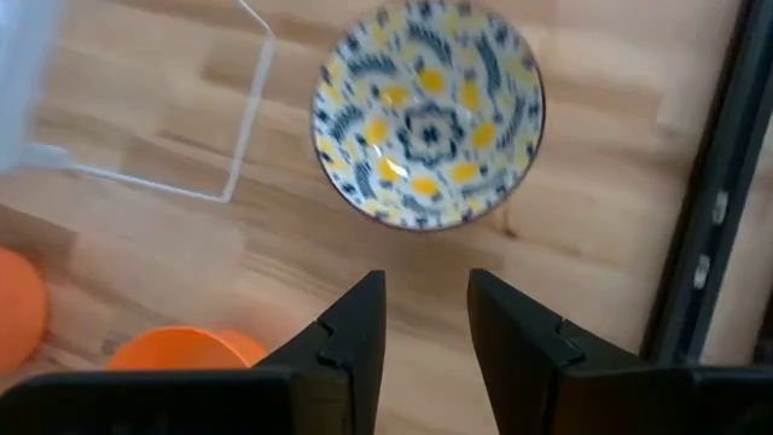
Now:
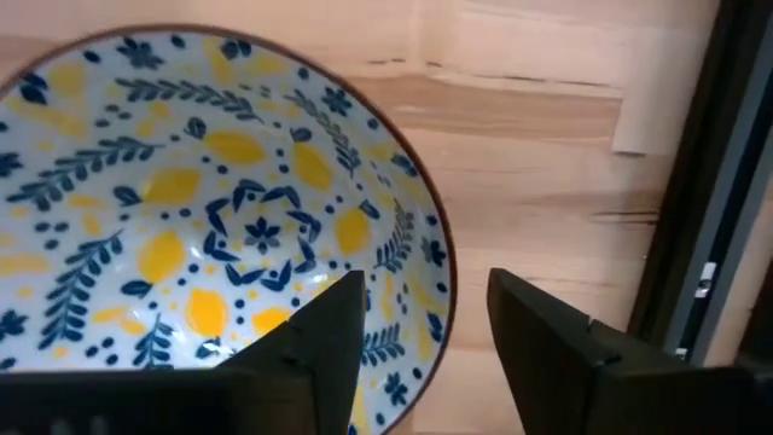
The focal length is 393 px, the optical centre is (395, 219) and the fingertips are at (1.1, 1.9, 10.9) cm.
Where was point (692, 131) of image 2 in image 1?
[712, 114]
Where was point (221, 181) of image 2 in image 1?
[418, 101]
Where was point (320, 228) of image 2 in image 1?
[464, 135]
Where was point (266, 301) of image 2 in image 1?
[422, 173]
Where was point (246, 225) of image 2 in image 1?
[423, 128]
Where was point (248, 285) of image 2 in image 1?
[414, 161]
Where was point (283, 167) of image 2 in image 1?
[453, 97]
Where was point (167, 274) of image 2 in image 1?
[376, 143]
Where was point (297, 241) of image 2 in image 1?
[449, 141]
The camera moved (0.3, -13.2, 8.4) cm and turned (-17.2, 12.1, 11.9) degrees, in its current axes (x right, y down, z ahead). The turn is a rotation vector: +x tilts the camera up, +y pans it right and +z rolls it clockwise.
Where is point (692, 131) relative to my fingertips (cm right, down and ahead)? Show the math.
In image 1: (712, 114)
Lens distortion: small
Corrected for the turn = (712, 114) rotated by (17.2, -12.1, -11.9) degrees = (590, -62)
Parallax in y = -62 − 131 = -193 px
Pixels from centre = -62 − 219 = -281 px
Depth = (focal length × move down − pixels from centre × move ahead) ÷ parallax = (393 × (-13.2) − (-281) × 8.4) ÷ (-193) = (-5187.6 − (-2360.4)) ÷ (-193) = -2827.2 ÷ (-193) = 14.6 cm
Right of the camera ≈ 11.2 cm
Down from the camera ≈ -3.3 cm
From the fingertips = (right, down, depth) − fingertips = (11.2, -3.3, 14.6) − (1.1, 1.9, 10.9) = (10.1, -5.2, 3.7) cm
Between the fingers? no
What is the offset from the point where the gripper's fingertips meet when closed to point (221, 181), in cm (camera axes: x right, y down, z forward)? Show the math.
In image 1: (418, 101)
Lens distortion: small
Corrected for the turn = (418, 101) rotated by (17.2, -12.1, -11.9) degrees = (288, -42)
Parallax in y = -42 − 181 = -223 px
Pixels from centre = -42 − 219 = -261 px
Depth = (focal length × move down − pixels from centre × move ahead) ÷ parallax = (393 × (-13.2) − (-261) × 8.4) ÷ (-223) = (-5187.6 − (-2192.4)) ÷ (-223) = -2995.2 ÷ (-223) = 13.4 cm
Right of the camera = (x − centre x) × depth ÷ focal length = (221 − 395) × 13.4 ÷ 393 = -5.9 cm
Down from the camera = (y − centre y) × depth ÷ focal length = (181 − 219) × 13.4 ÷ 393 = -1.3 cm
From the fingertips = (right, down, depth) − fingertips = (-5.9, -1.3, 13.4) − (1.1, 1.9, 10.9) = (-7.0, -3.2, 2.5) cm
Between the fingers? no
